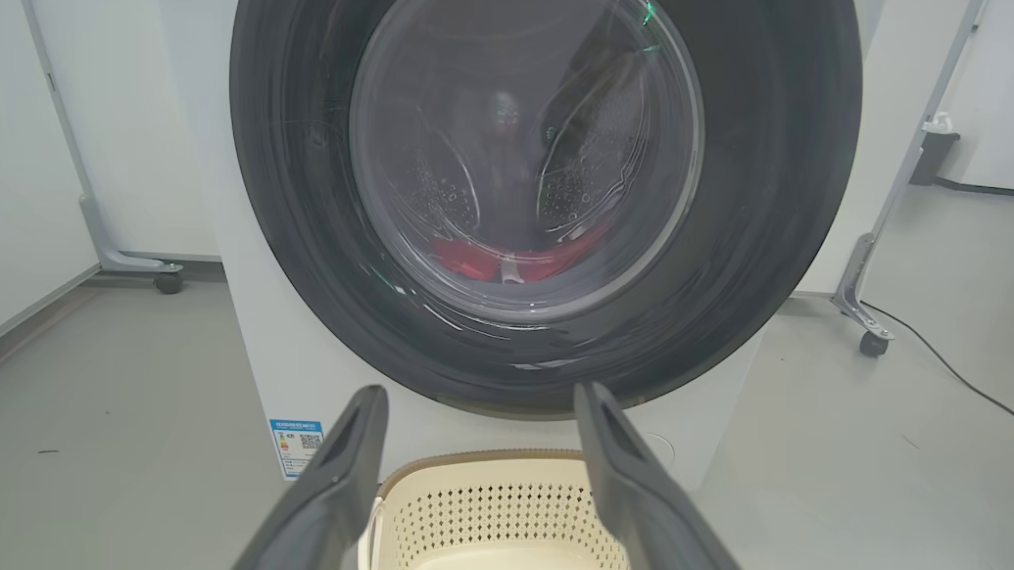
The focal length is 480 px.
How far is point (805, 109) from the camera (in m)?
0.320
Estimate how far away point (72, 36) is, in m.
0.811
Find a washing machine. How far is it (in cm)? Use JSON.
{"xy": [523, 155], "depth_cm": 45.5}
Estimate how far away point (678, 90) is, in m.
0.384
